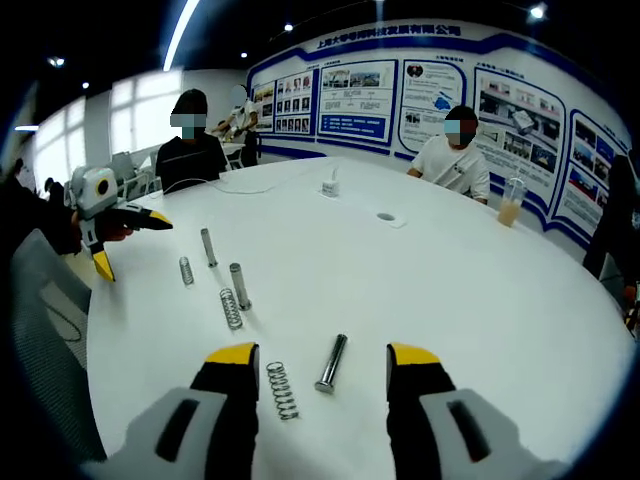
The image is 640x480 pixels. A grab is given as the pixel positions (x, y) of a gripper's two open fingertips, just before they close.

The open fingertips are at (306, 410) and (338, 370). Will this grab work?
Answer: No

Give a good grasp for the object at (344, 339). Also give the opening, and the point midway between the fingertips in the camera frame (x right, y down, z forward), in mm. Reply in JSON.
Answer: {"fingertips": [[317, 357], [351, 367]], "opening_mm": 32, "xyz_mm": [9, 103, 168]}

